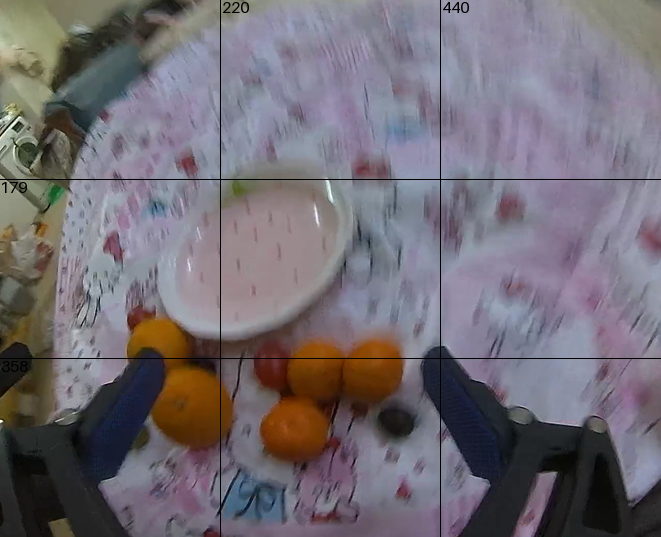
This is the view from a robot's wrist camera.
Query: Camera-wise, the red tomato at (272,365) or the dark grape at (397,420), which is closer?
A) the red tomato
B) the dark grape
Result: B
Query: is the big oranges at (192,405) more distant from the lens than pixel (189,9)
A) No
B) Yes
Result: A
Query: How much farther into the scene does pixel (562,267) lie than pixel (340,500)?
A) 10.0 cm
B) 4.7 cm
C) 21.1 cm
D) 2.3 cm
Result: B
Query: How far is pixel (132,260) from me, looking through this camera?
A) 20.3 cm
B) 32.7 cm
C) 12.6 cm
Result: B
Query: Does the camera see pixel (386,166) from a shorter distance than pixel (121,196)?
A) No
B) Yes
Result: B
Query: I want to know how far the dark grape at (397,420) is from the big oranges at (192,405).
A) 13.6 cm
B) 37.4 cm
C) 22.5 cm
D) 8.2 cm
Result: A
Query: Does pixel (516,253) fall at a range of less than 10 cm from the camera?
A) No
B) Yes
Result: A
